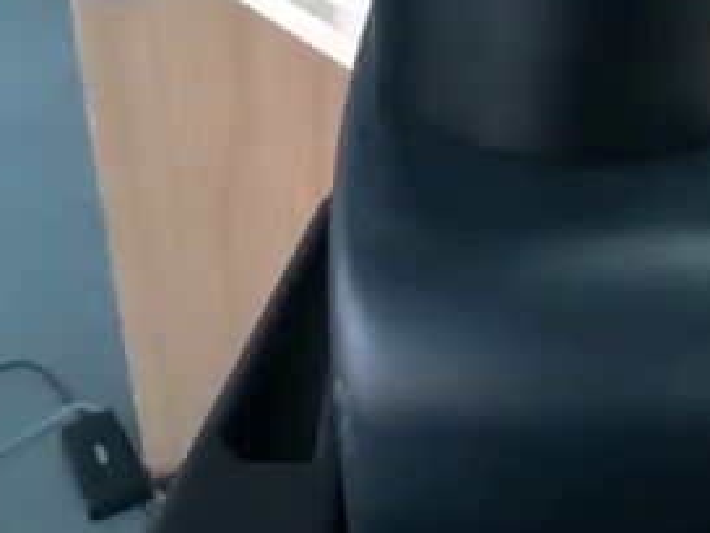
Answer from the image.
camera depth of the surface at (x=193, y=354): 1.42 m
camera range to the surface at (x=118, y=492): 1.44 m
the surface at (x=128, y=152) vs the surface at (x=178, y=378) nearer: The surface at (x=128, y=152)
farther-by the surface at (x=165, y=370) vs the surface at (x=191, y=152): 0.21 m
